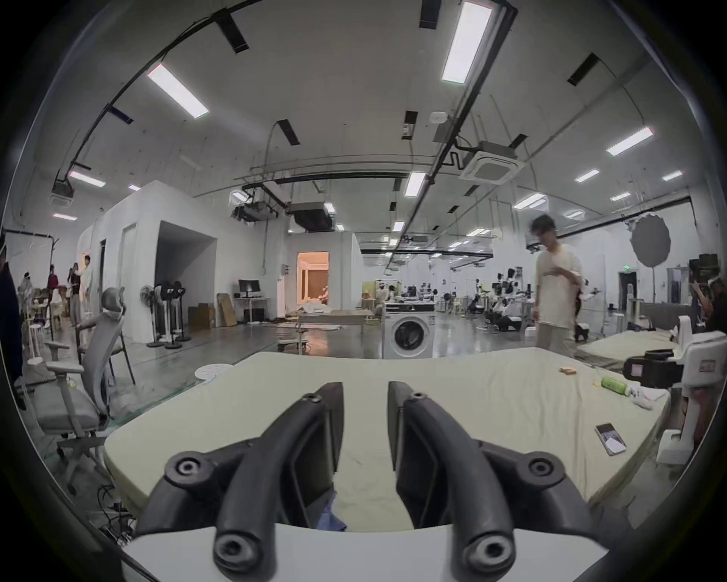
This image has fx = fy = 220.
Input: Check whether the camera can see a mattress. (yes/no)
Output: Yes.
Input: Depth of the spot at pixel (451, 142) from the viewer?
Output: Roughly 3.06 m.
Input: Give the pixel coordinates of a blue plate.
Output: Blue plate not visible.
